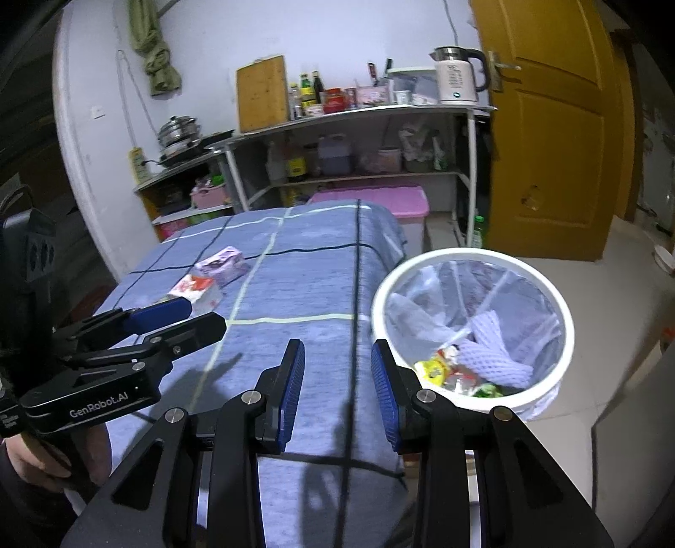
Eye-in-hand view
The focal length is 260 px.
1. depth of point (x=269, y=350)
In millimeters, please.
262 mm
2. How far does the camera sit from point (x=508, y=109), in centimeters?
70.1 cm
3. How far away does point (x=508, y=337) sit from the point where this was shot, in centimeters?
31.0 cm
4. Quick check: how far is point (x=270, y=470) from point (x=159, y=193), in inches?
66.6 in
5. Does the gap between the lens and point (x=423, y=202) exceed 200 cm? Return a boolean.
False
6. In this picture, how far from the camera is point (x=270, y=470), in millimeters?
159 mm
